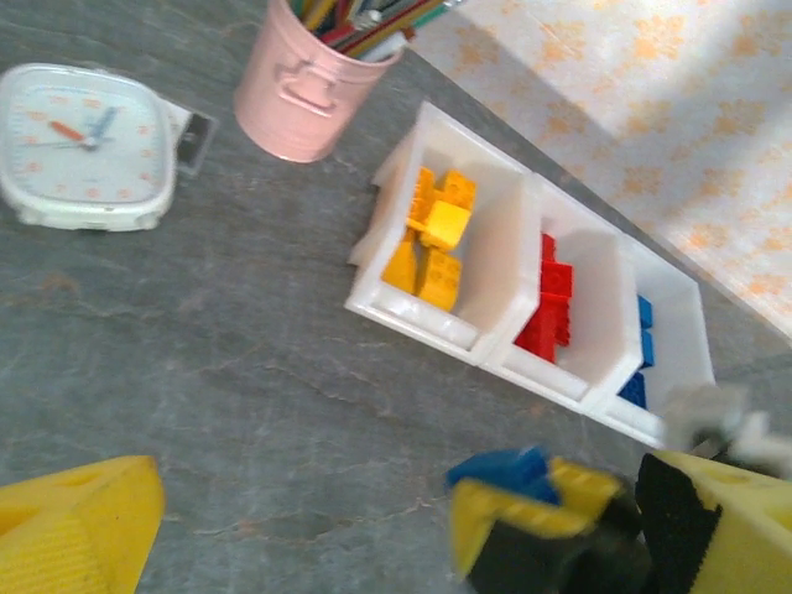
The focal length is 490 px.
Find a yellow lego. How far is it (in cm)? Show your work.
Position in the image: (441, 269)
Opposite edges: (418, 273), (458, 284)
Span in the image = √((458 − 418)² + (284 − 273)²) = 41 px
Real span ≈ 3.6 cm
Distance = focal length × real span / span in the image = 490 × 3.6 / 41 = 43.0 cm
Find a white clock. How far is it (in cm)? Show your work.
Position in the image: (87, 142)
Opposite edges: (87, 69), (87, 228)
Span in the image = 228 − 69 = 159 px
Real span ≈ 9.6 cm
Distance = focal length × real span / span in the image = 490 × 9.6 / 159 = 29.6 cm
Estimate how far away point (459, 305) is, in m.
0.43
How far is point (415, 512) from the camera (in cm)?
34.2
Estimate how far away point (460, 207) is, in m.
0.41
